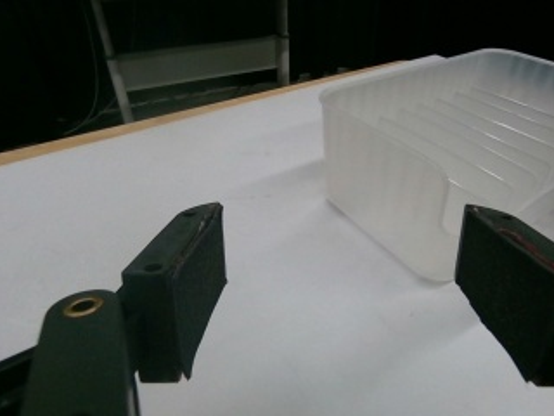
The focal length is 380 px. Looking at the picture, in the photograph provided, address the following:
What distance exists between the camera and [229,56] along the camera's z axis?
1724 millimetres

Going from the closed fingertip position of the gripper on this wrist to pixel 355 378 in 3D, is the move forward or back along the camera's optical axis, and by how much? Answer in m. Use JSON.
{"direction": "forward", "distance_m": 0.088}

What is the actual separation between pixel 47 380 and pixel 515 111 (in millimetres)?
383

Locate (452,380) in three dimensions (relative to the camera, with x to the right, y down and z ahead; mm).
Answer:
(95, 94, 196)

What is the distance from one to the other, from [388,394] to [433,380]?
0.027m

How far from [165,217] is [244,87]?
1.686m

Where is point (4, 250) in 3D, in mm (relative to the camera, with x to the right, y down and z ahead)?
(-197, 31, 286)

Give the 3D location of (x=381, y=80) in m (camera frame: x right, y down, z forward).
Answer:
(0.084, -0.102, 0.295)

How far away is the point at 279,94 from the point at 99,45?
1304mm

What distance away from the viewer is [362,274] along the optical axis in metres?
0.256

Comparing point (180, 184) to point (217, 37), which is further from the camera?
point (217, 37)

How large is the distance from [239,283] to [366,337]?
3.52 inches

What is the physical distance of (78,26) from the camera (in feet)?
4.970

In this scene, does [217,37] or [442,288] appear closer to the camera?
[442,288]

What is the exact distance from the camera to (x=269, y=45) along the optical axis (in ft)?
5.803

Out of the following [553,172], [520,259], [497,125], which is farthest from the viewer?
[497,125]

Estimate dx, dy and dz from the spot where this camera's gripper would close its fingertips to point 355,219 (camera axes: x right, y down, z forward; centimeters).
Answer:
(4.3, 0.1, 17.5)

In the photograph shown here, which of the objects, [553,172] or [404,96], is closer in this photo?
[553,172]

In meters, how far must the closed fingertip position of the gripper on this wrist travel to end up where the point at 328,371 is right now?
0.123

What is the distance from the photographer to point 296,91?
20.16 inches

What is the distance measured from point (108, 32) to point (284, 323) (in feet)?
4.992

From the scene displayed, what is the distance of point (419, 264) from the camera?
24.3cm

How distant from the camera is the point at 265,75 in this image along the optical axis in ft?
6.198

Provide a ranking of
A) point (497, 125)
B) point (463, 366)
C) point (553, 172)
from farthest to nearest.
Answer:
point (497, 125) → point (553, 172) → point (463, 366)

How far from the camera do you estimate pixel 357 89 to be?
286mm

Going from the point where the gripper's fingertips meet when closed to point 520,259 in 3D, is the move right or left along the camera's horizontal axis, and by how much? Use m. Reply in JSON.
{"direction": "right", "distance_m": 0.032}

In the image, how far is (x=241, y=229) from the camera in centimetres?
29.6
